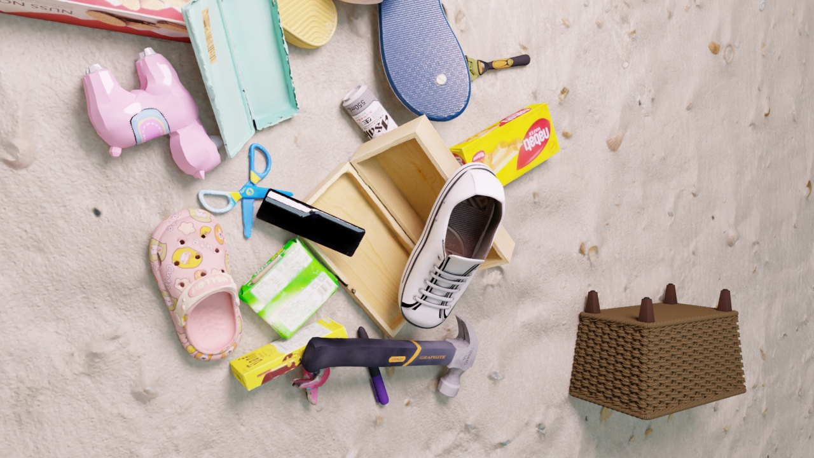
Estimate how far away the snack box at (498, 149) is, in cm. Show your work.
Edge pixels: (455, 158), (548, 108)
Actual size parallel to the image plane ≈ 17.6 cm
Size in pixels = √((548 - 455)² + (158 - 108)²) = 106 px
Focal length ≈ 580 px
Depth = focal length · actual size / size in pixels = 580 · 17.6 / 106 = 96.3 cm
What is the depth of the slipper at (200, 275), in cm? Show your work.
Edge pixels: (177, 211), (215, 360)
Actual size parallel to the image plane ≈ 18.7 cm
Size in pixels = √((215 - 177)² + (360 - 211)²) = 154 px
Depth = focal length · actual size / size in pixels = 580 · 18.7 / 154 = 70.4 cm
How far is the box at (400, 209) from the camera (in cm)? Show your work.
Edge pixels: (401, 125), (500, 266)
Actual size parallel to the image plane ≈ 25.0 cm
Size in pixels = √((500 - 401)² + (266 - 125)²) = 172 px
Depth = focal length · actual size / size in pixels = 580 · 25.0 / 172 = 84.3 cm
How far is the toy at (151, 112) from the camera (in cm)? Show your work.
Edge pixels: (140, 52), (204, 178)
Actual size parallel to the image plane ≈ 16.3 cm
Size in pixels = √((204 - 140)² + (178 - 52)²) = 141 px
Depth = focal length · actual size / size in pixels = 580 · 16.3 / 141 = 67.0 cm
